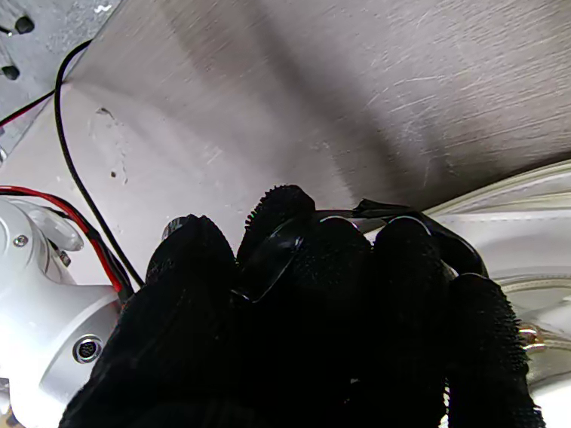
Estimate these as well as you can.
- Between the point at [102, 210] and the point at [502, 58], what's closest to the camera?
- the point at [502, 58]
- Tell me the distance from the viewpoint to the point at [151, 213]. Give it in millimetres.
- ~432 mm
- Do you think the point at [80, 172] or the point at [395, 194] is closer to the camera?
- the point at [395, 194]
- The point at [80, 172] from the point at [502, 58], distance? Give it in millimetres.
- ~436 mm
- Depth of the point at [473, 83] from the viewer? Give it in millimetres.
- ~184 mm
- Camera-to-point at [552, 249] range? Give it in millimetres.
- ~169 mm
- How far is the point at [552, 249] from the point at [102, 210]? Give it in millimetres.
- ~467 mm
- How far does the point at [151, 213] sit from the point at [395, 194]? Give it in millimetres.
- ~280 mm
